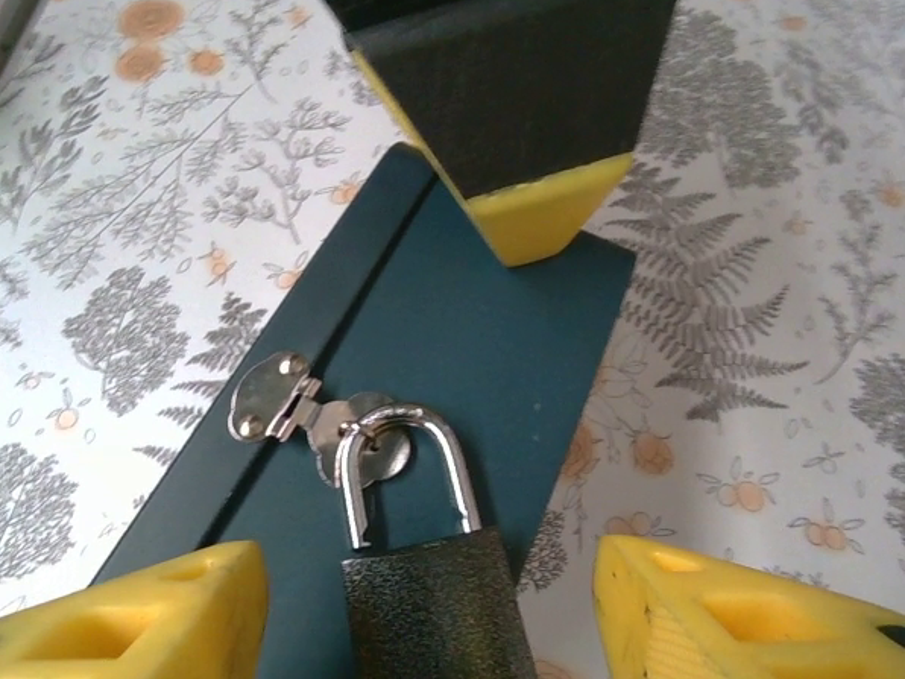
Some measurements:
> how far forward along the tool axis is the dark teal box at (510, 342) relative to the finger tips
A) 24.1 cm B) 9.5 cm C) 6.0 cm D) 15.1 cm
C) 6.0 cm
> Which way should I jog the tool to line it up with the dark teal box at (510, 342), left or right?
A) left B) right
B) right
> In this image, how far are the gripper's fingertips from the dark padlock at (428, 615)?
A) 1.5 cm B) 2.9 cm
A) 1.5 cm
> From the hand camera, give the dark teal box at (510, 342)'s vertical offset from the gripper centerline. (Unit: centimeters)
up by 1.1 cm
